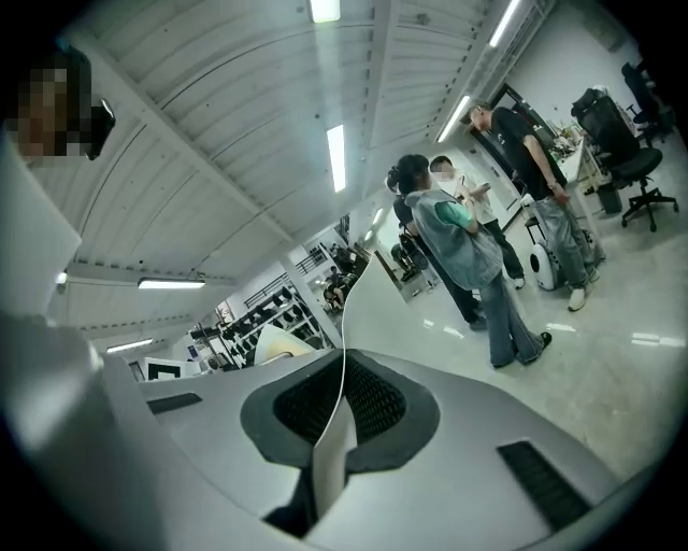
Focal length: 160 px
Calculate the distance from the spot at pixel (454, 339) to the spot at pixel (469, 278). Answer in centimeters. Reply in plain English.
The spot at pixel (454, 339) and the spot at pixel (469, 278) sit about 114.0 cm from each other.
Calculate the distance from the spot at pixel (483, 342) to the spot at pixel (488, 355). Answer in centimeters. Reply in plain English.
The spot at pixel (483, 342) and the spot at pixel (488, 355) sit about 18.3 cm from each other.
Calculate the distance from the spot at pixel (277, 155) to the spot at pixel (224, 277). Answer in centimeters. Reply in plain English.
The spot at pixel (277, 155) and the spot at pixel (224, 277) sit about 319.5 cm from each other.
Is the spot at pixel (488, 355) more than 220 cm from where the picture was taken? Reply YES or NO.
NO
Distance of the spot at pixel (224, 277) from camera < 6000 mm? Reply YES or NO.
YES
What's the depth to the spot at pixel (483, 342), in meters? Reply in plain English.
Seen from the camera, the spot at pixel (483, 342) lies at a depth of 1.169 m.
